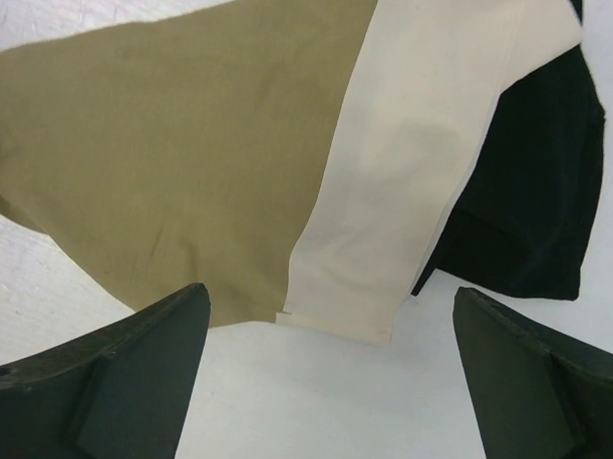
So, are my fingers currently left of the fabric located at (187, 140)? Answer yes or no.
no
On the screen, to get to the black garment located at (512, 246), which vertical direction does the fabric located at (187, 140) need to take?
down
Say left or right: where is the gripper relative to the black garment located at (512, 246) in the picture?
left
